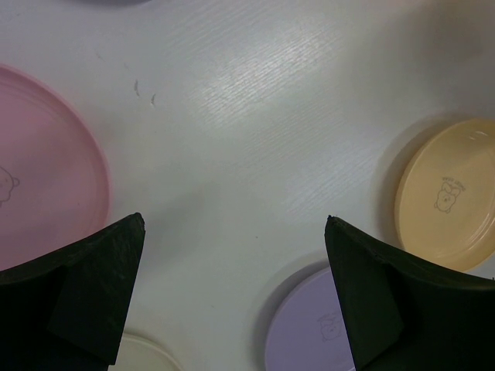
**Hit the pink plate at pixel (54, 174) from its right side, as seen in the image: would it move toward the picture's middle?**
no

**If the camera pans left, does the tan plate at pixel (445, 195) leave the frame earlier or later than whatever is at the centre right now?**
earlier

